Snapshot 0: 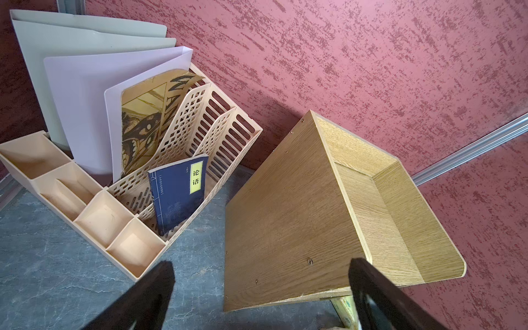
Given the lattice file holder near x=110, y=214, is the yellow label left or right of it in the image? Right
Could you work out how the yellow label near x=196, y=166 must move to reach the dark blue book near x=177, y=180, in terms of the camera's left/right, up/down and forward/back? Left by 3.8 cm, down by 2.9 cm and back by 2.3 cm
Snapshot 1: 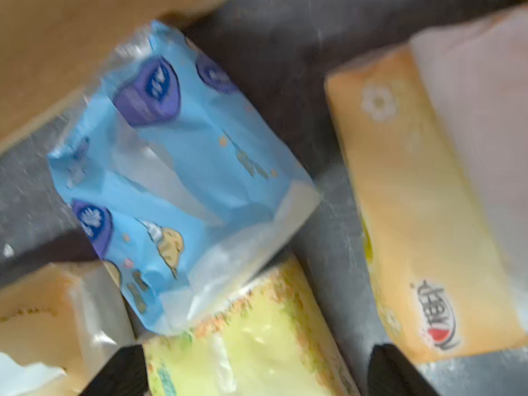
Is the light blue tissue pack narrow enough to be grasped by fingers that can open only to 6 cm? No
